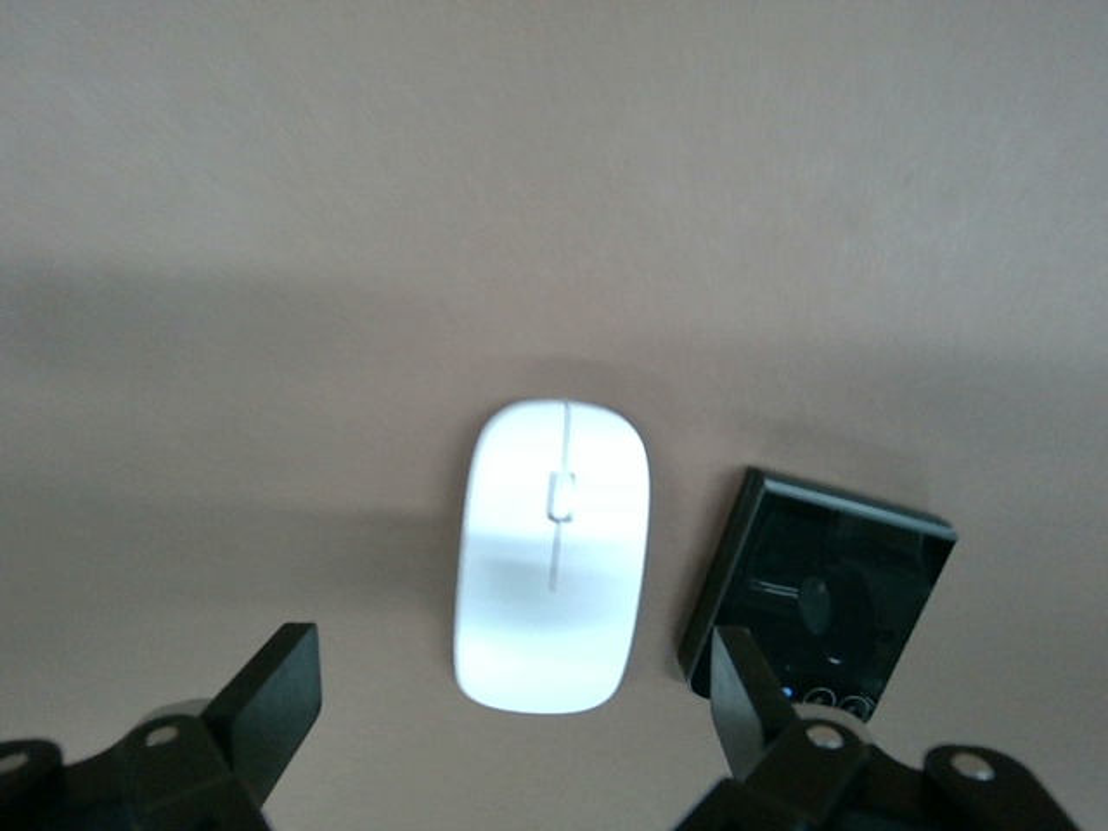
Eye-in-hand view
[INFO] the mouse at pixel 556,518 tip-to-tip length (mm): 103
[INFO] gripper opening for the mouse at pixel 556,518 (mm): 55
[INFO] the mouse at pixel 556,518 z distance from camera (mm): 199
